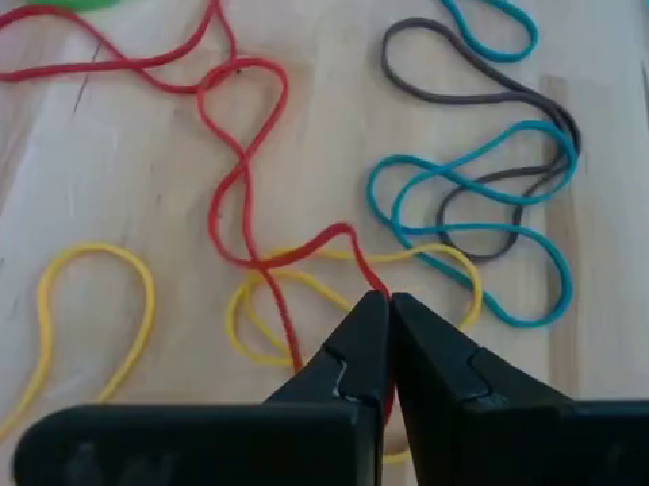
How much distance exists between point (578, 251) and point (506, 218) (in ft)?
0.089

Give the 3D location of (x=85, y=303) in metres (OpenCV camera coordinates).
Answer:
(-0.071, 0.018, 0.136)

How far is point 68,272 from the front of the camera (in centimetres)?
13.9

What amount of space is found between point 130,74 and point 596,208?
0.566ft

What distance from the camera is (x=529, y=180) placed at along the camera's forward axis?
0.498 ft

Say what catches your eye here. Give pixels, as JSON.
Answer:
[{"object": "red rubber band", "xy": [244, 161]}, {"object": "yellow band", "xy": [269, 304]}]

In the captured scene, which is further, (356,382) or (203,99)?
(203,99)

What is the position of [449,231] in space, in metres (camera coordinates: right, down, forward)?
(0.042, -0.004, 0.145)

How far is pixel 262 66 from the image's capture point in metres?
0.162

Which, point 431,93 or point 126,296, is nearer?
point 126,296

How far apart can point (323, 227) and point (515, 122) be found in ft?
0.273

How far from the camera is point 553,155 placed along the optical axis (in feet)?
0.509

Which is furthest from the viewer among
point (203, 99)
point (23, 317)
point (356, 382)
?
point (203, 99)

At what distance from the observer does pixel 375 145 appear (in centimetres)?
15.4

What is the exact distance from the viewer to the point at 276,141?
154mm

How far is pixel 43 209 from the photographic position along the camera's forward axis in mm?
144

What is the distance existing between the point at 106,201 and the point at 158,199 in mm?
16

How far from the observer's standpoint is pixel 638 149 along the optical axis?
0.157m
